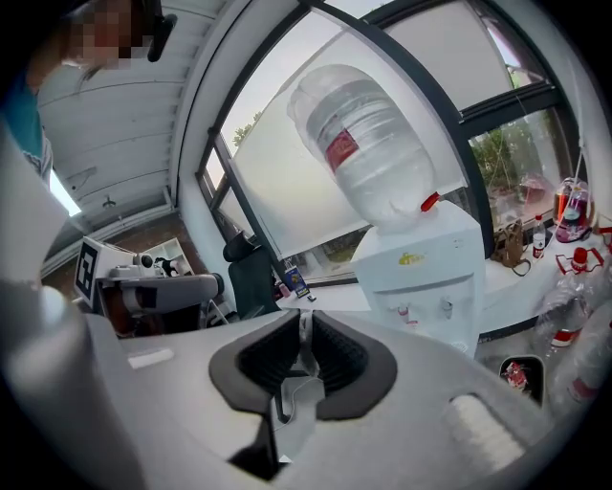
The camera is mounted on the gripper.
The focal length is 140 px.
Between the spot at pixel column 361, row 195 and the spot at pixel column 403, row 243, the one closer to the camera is the spot at pixel column 403, row 243.
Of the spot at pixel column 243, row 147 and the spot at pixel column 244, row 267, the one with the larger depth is the spot at pixel column 243, row 147.
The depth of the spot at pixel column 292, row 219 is 1.266 metres.
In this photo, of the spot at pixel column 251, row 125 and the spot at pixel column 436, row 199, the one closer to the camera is the spot at pixel column 436, row 199.
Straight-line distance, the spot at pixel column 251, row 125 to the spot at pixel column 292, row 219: 0.996 metres.
